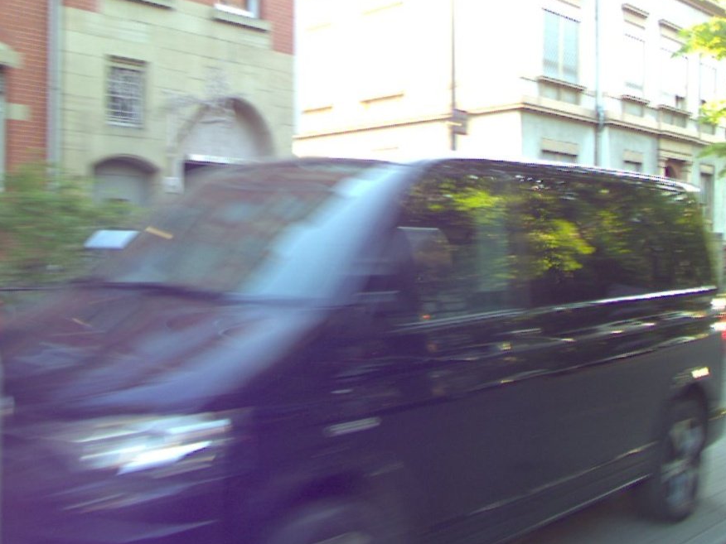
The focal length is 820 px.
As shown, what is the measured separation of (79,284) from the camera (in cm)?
337

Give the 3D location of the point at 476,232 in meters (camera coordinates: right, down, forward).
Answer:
(0.50, -0.18, 3.85)

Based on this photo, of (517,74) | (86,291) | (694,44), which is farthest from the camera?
(517,74)

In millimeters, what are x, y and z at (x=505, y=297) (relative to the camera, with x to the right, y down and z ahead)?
(596, 103, 3699)

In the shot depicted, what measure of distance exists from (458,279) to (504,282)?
24 cm

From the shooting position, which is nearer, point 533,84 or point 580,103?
point 533,84

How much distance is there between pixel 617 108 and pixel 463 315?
2353cm

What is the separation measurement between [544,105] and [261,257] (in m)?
20.7

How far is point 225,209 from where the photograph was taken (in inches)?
135

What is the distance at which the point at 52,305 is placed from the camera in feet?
10.2

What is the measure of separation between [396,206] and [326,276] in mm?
400

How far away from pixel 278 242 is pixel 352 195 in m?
0.36

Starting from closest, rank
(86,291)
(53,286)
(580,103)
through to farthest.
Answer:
(86,291), (53,286), (580,103)

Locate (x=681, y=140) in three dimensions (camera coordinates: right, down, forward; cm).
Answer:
(1017, -415, 2874)

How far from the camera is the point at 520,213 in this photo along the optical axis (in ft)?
12.1

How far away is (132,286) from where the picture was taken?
10.7ft

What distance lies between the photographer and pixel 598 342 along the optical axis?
412cm

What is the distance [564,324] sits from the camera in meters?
3.80

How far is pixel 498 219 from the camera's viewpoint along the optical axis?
367 centimetres

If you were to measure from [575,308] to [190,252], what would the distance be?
174 cm

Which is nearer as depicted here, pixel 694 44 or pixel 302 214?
pixel 302 214

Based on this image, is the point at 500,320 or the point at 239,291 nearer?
the point at 239,291

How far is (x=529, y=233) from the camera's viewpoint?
12.3 ft
